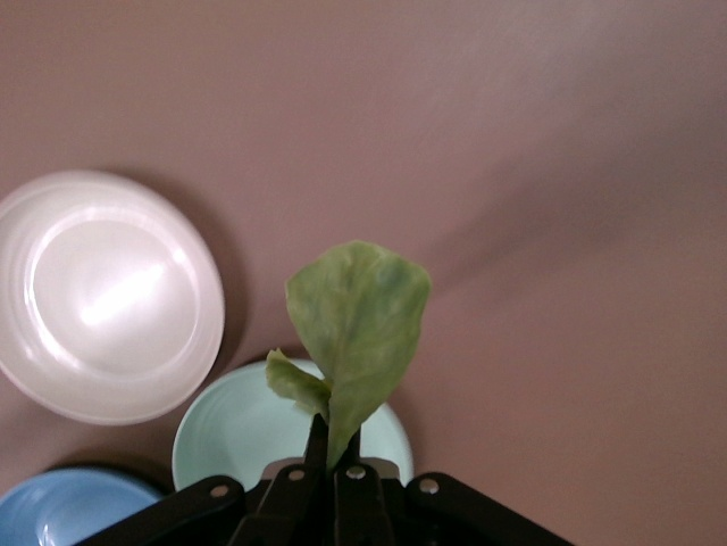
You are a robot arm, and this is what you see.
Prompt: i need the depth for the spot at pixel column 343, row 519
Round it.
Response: 9 cm.

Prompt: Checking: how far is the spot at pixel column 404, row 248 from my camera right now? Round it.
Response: 34 cm.

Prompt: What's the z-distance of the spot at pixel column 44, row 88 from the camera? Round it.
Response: 32 cm.

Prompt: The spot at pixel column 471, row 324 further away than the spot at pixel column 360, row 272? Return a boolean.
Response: True

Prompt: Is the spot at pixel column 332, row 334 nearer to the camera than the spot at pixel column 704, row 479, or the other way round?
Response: The spot at pixel column 332, row 334.

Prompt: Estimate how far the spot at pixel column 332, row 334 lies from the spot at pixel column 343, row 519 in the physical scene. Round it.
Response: 6 cm.

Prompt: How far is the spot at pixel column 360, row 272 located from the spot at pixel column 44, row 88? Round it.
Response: 33 cm.

